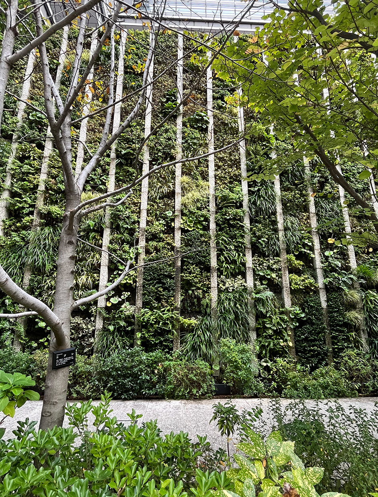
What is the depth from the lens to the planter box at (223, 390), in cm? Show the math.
Edges: (214, 390), (230, 390)
Actual span parallel to the image plane ≈ 25.6 cm
Span in pixels = 230 - 214 = 16 px
Focal length ≈ 250 px
Distance = focal length · actual span / span in pixels = 250 · 25.6 / 16 = 400.0 cm
